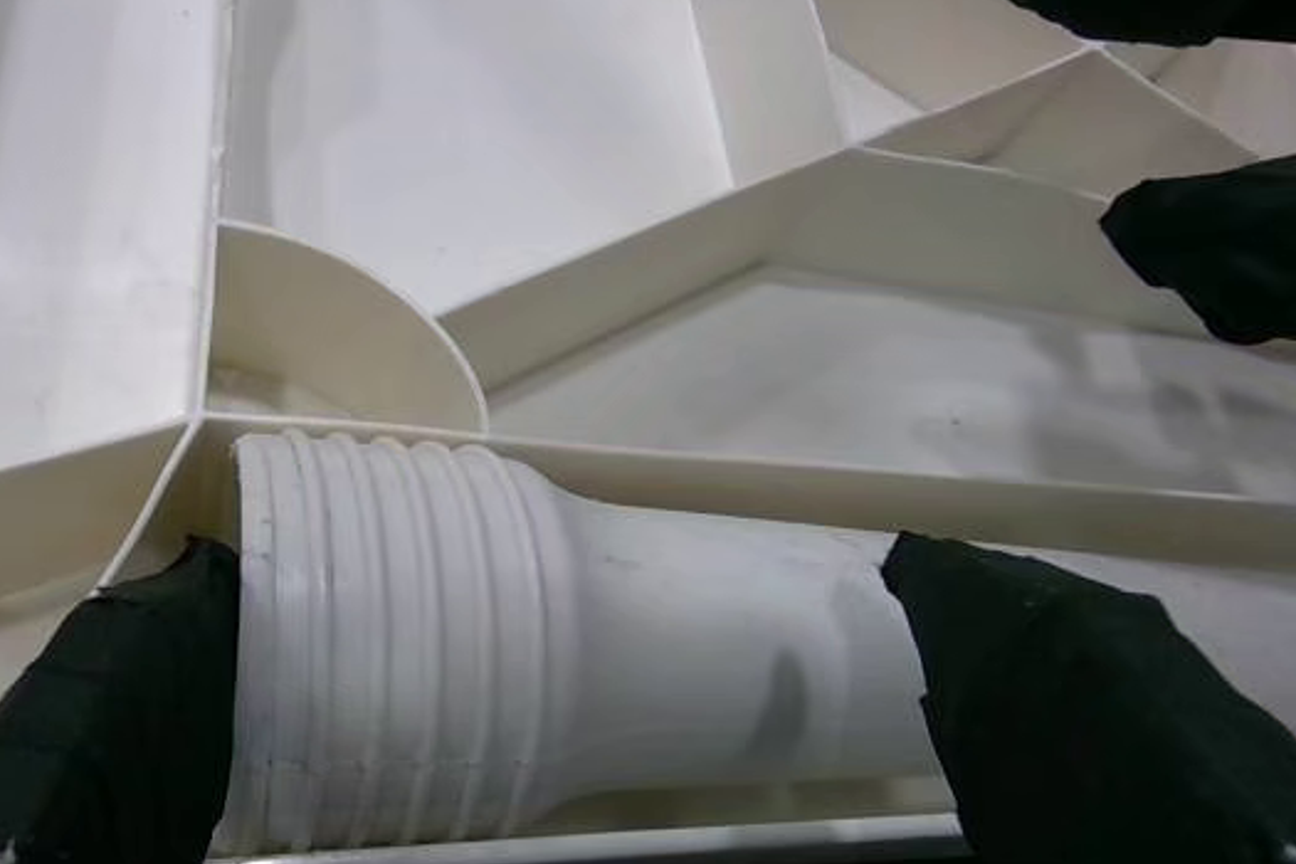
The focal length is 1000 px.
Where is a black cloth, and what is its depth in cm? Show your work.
Location: (1213, 238)
Endpoints: (1197, 175), (1221, 336)
Size in the image = sqrt((1221 - 1197)^2 + (336 - 175)^2) = 163 px
True size: about 2.5 cm
Distance = focal length * true size / size in the image = 1000 * 2.5 / 163 = 15.3 cm
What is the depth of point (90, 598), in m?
0.080
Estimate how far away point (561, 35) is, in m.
0.227
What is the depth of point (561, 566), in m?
0.106
